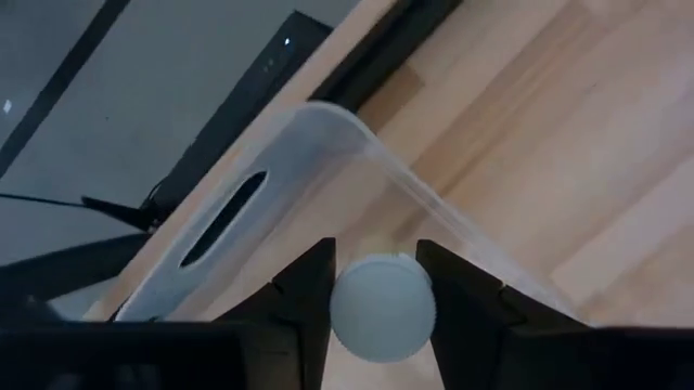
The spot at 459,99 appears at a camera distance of 17.1 cm.
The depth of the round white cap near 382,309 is 7.7 cm.
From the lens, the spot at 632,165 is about 16.1 cm away.
